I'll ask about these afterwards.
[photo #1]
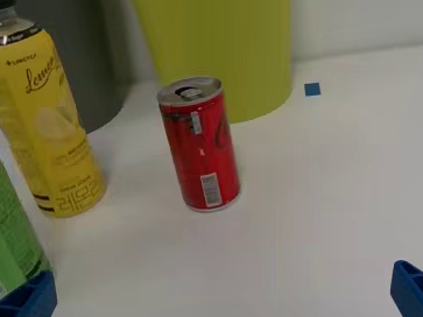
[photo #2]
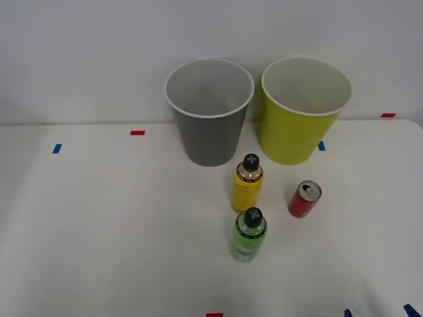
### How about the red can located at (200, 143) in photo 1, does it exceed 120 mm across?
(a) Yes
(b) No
b

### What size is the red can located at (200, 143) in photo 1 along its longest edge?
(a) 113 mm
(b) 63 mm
a

